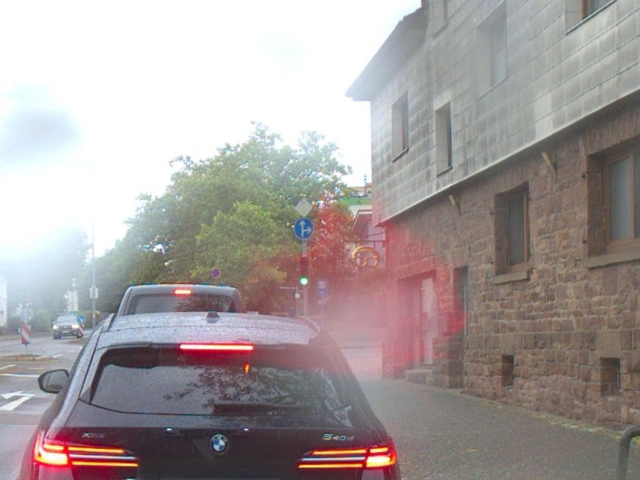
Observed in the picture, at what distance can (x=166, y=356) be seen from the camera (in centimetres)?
526

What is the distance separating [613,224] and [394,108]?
34.8ft

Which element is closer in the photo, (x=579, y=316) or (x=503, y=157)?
(x=579, y=316)

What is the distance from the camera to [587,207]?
15.6 metres

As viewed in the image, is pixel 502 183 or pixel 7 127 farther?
pixel 7 127

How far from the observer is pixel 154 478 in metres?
5.19

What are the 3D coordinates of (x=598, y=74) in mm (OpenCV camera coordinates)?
(3226, -1820, 14642)

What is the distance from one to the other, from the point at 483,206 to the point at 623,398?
638 cm

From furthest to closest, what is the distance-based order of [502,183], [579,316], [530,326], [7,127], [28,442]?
[7,127] → [502,183] → [530,326] → [579,316] → [28,442]

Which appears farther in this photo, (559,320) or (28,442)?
(559,320)

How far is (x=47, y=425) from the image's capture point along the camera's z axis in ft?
17.1

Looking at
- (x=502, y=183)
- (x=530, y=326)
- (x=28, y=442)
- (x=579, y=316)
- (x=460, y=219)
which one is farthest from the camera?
(x=460, y=219)

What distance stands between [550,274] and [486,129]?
299cm

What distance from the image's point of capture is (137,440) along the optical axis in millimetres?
5231

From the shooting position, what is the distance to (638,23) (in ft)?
44.2

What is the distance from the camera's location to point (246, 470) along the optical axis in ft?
17.2

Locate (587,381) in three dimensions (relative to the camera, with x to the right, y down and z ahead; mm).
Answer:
(3305, 1674, 15399)

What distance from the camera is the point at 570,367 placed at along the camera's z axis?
1590 cm

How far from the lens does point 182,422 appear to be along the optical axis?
17.1 feet

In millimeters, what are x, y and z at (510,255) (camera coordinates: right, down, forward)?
(2968, 242, 19458)

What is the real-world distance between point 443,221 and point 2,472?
59.2 feet

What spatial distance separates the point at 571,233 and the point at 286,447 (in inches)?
455

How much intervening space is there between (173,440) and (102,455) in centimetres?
32
